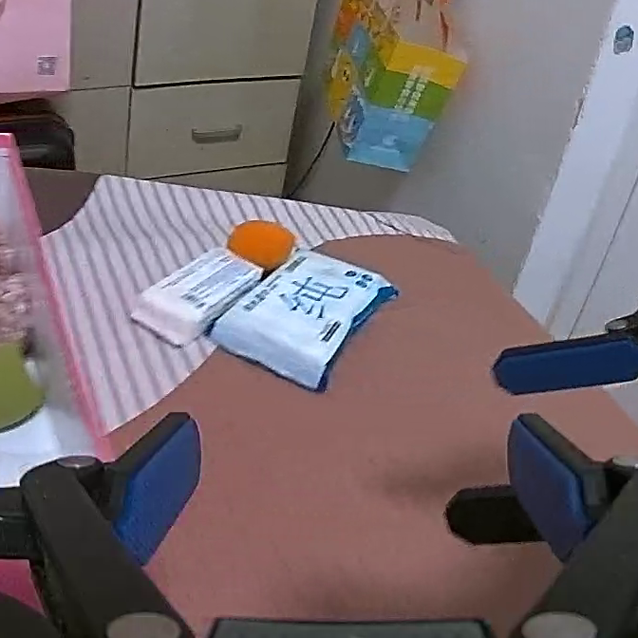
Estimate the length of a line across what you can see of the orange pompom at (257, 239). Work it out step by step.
Real span ≈ 4.4 cm
Endpoints: (234, 226), (289, 257)
Apparent span = √((289 - 234)² + (257 - 226)²) = 63 px
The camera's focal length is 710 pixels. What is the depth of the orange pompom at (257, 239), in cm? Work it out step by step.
Depth = focal length × real span / apparent span = 710 × 4.4 / 63 = 49.6 cm
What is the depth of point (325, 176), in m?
1.38
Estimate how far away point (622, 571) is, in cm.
7.2
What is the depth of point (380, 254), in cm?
57.2
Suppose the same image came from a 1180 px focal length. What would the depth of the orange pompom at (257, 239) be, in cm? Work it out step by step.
Depth = focal length × real span / apparent span = 1180 × 4.4 / 63 = 82.4 cm
